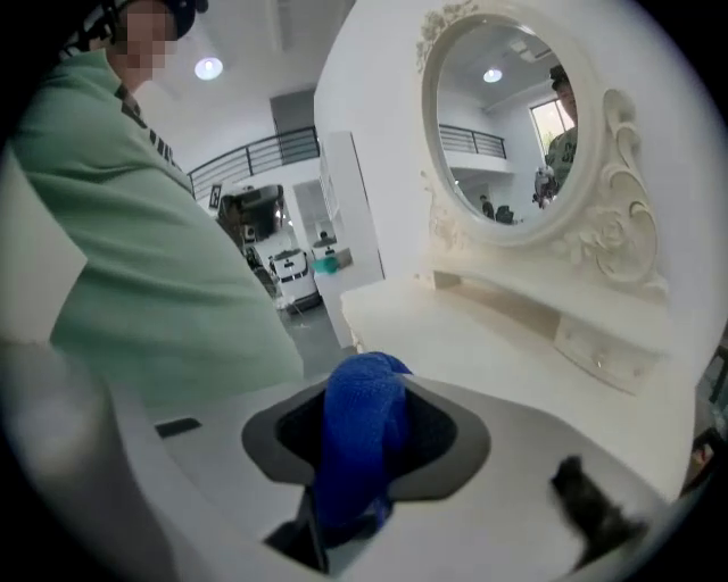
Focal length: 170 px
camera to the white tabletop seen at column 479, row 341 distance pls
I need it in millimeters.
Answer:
About 293 mm.
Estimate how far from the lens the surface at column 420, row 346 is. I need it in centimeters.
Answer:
It's roughly 33.6 cm from the lens.
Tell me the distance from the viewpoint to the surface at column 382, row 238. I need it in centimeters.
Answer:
It's roughly 131.2 cm from the lens.
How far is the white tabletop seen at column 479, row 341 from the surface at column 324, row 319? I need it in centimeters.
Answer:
I get 221.3 cm.
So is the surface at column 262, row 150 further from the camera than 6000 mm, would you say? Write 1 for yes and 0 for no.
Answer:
0
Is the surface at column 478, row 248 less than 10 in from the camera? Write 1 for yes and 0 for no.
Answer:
0
